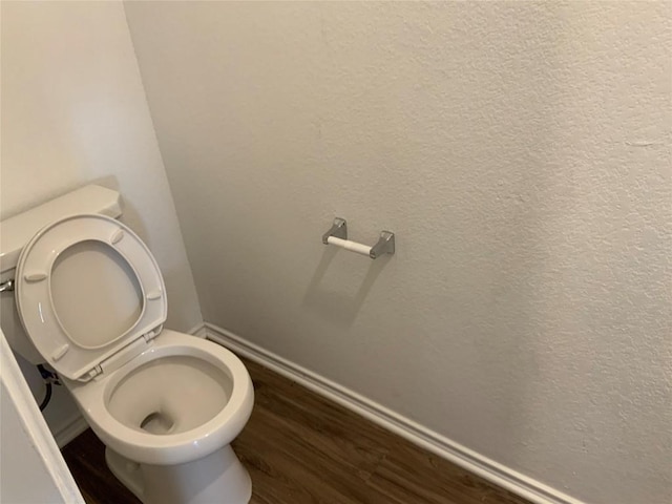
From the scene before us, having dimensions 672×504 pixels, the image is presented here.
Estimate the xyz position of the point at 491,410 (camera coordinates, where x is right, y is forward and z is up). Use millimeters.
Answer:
(408, 1505, -413)

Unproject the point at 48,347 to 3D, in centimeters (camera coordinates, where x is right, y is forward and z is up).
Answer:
(-70, 141, -23)

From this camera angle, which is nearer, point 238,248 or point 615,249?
point 615,249

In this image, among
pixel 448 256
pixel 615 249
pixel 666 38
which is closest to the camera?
pixel 666 38

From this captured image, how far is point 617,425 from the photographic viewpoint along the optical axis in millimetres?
1289

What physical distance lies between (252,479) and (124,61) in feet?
4.15

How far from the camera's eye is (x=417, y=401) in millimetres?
1676

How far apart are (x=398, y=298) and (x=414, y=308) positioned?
5 centimetres

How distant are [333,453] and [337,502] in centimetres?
17

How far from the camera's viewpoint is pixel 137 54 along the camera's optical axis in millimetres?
1680

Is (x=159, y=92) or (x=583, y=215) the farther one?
(x=159, y=92)

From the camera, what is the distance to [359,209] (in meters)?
1.44

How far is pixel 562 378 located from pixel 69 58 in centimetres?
148

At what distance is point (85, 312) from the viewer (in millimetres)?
1503

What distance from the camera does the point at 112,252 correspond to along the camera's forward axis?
1.52 meters

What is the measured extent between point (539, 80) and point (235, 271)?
1187 mm

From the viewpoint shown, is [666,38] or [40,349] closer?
[666,38]

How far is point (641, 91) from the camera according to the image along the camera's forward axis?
948 mm

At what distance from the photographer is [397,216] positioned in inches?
54.2

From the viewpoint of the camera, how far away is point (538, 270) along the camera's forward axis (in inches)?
48.0

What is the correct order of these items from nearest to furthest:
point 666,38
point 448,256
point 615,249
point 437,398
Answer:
point 666,38, point 615,249, point 448,256, point 437,398

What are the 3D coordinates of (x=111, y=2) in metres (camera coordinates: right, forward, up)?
(-0.61, 1.58, 0.68)

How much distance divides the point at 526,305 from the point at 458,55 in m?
0.56
